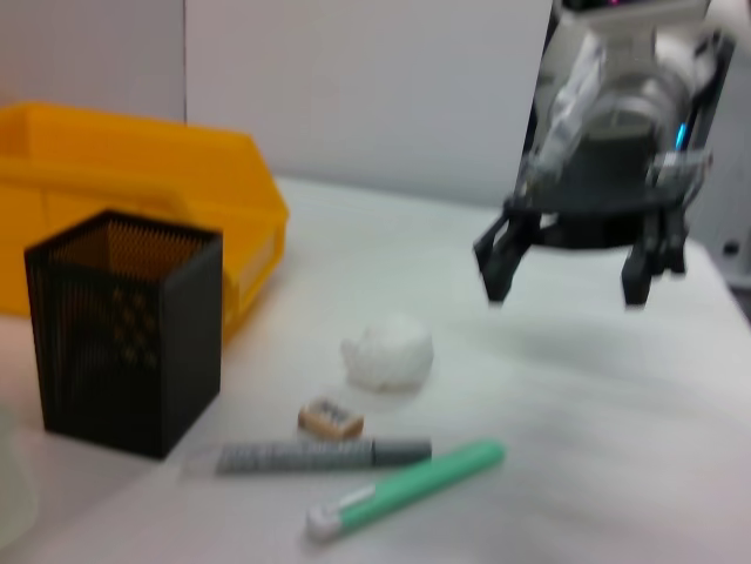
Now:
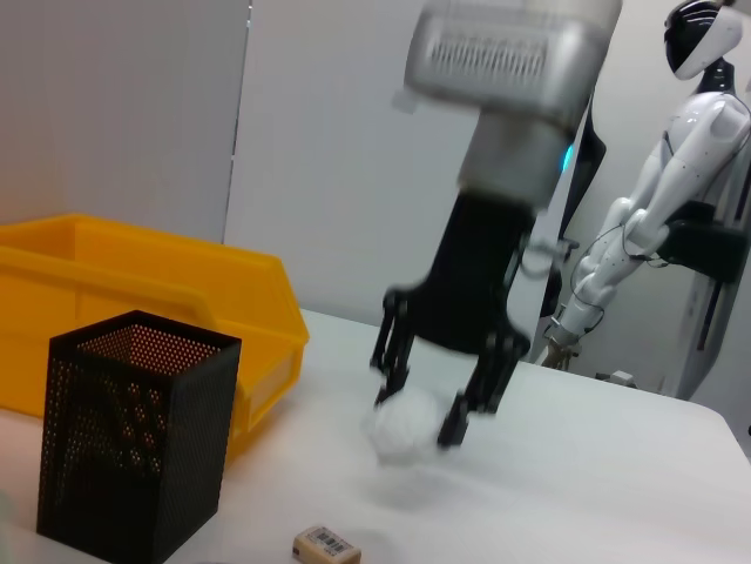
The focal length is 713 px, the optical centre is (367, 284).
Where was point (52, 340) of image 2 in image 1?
[26, 252]
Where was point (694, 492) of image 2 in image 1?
[676, 325]
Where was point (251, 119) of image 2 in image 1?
out of view
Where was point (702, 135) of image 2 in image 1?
out of view
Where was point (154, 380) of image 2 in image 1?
[137, 282]
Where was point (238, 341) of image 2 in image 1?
[220, 234]
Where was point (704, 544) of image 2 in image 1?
[688, 374]
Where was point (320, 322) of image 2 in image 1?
[298, 190]
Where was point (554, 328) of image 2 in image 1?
[529, 167]
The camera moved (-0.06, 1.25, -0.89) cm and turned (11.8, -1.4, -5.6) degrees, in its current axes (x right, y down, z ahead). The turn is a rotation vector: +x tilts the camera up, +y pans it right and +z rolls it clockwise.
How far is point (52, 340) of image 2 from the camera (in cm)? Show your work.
In image 1: (26, 252)
Lens distortion: small
With the camera's turn undone = (26, 252) rotated by (-11.8, 1.4, 5.6) degrees = (42, 367)
Shift in y = 367 − 340 = 27 px
Pixels from centre = 367 − 284 = 83 px
Depth = (focal length × move down − pixels from centre × move ahead) ÷ shift = (713 × 1.25 − 83 × (-0.89)) ÷ 27 = (891.25 − (-73.87)) ÷ 27 = 965.12 ÷ 27 = 35.7 cm
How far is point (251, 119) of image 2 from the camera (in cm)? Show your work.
In image 1: out of view, so can't triangulate
Depth by eye ≈ 86.5 cm
